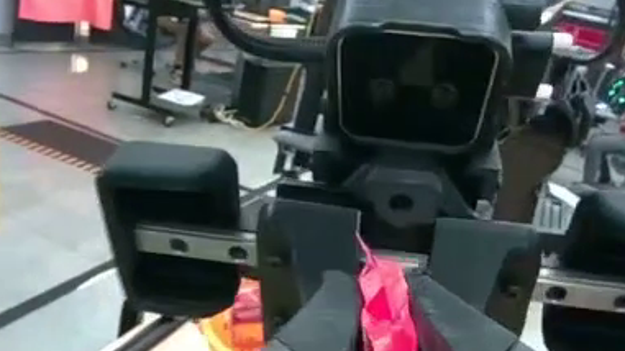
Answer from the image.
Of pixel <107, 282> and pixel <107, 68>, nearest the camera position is pixel <107, 282>.
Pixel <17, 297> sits 2.01 metres from the camera.
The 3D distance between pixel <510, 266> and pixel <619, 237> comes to 0.03 metres.
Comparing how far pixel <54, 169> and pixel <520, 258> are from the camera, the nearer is pixel <520, 258>.
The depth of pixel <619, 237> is 0.14 metres.
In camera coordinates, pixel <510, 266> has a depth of 0.14 metres.
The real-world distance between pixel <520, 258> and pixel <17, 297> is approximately 2.25 metres.
